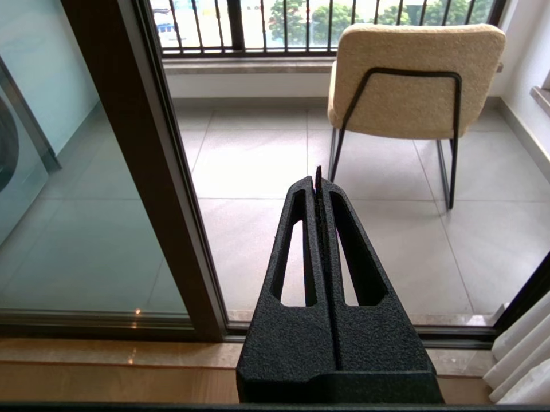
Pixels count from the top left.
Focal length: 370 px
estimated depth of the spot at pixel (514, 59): 6.8 feet
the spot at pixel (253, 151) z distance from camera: 6.7 feet
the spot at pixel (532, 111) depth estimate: 6.4 feet
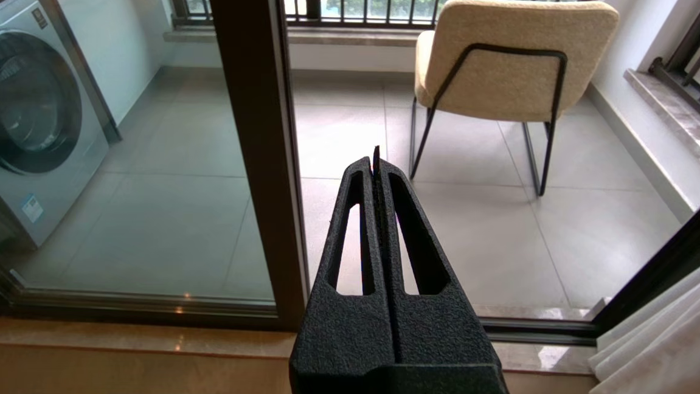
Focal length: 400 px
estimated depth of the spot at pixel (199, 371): 3.8 feet
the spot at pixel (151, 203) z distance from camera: 2.8 feet
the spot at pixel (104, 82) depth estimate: 2.1 feet
